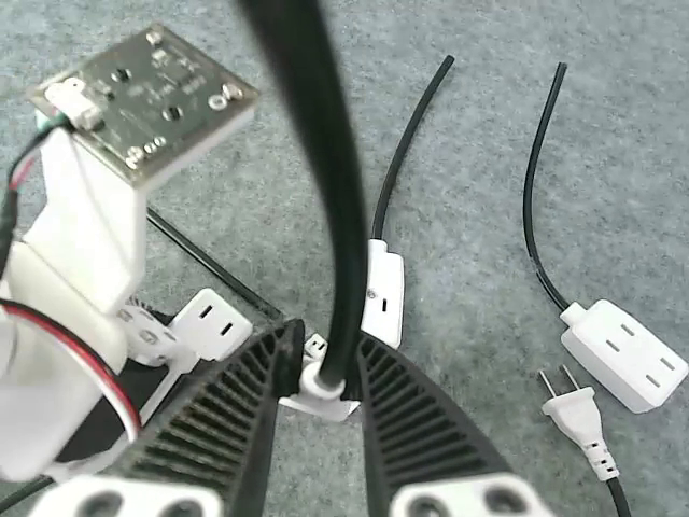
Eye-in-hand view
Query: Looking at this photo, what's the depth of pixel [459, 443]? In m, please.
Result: 0.087 m
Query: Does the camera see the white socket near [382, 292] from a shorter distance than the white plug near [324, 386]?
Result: no
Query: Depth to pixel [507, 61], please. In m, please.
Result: 0.307 m
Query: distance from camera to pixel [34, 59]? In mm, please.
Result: 282 mm
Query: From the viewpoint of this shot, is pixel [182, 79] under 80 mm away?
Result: no
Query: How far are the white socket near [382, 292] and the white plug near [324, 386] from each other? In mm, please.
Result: 113 mm
